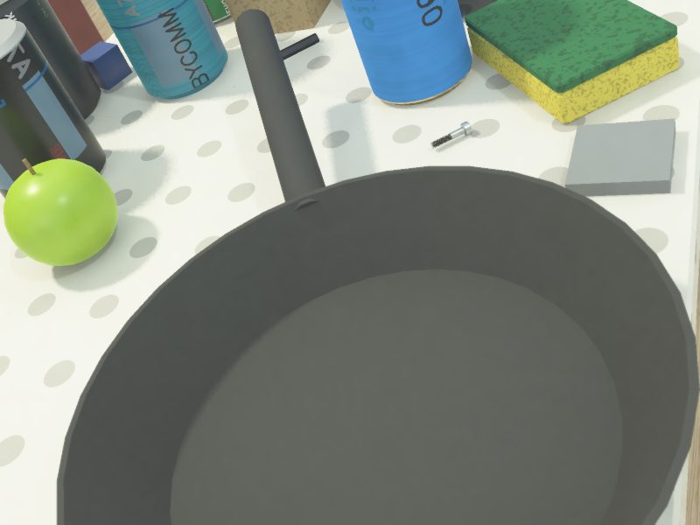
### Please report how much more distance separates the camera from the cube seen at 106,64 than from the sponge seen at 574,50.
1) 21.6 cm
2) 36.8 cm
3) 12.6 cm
1

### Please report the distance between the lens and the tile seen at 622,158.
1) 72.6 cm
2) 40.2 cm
2

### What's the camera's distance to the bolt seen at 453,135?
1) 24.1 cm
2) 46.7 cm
2

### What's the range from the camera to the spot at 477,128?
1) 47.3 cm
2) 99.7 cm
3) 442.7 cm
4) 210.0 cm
1

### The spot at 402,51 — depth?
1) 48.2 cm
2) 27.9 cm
1

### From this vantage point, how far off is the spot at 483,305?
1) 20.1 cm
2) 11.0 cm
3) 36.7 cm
3

